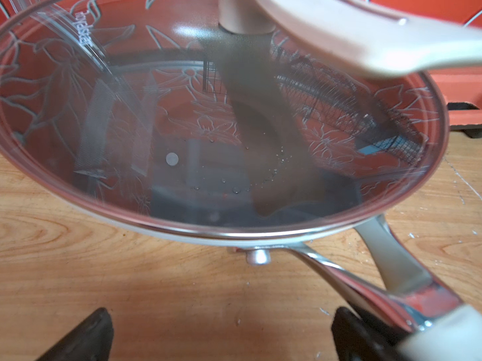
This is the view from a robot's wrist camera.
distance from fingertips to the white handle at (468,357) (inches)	3.0
